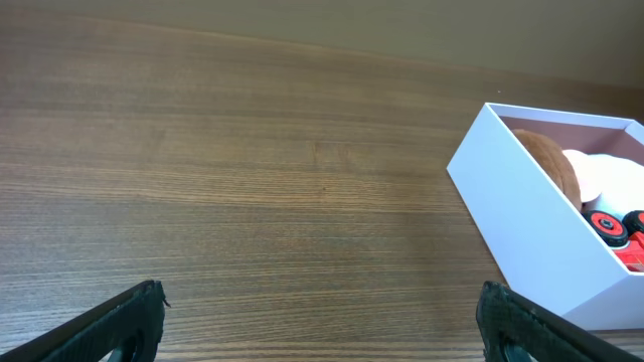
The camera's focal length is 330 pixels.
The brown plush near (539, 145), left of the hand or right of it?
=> right
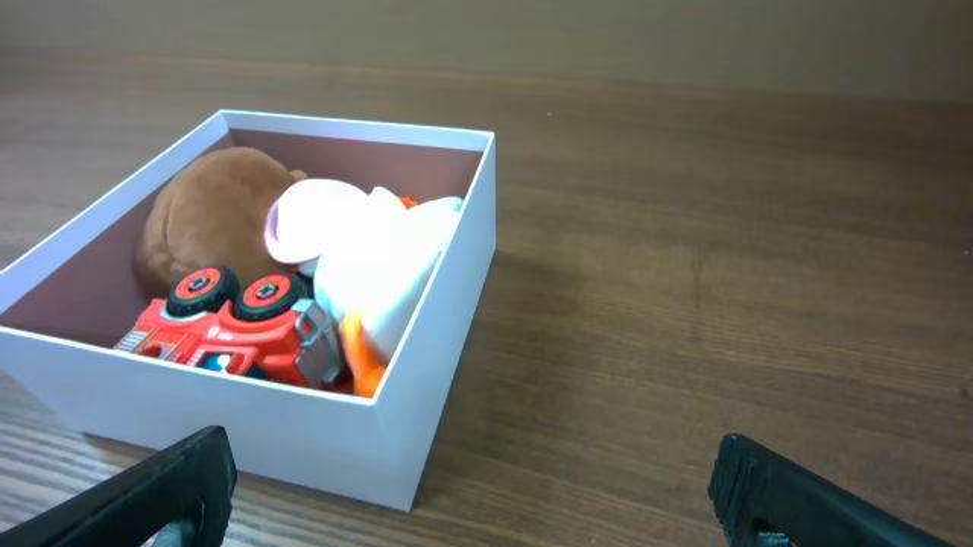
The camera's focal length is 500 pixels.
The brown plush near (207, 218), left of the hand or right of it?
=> left
